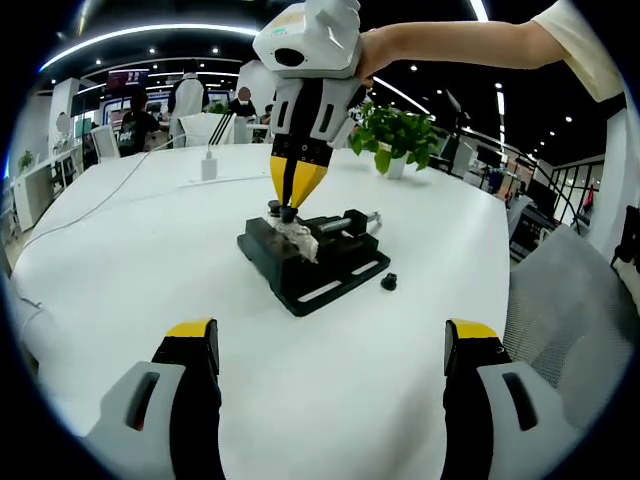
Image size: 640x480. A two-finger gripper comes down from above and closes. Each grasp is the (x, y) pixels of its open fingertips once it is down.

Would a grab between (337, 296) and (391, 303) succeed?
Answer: No

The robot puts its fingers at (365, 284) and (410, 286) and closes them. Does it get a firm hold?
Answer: Yes

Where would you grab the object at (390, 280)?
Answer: [[384, 270], [395, 298]]

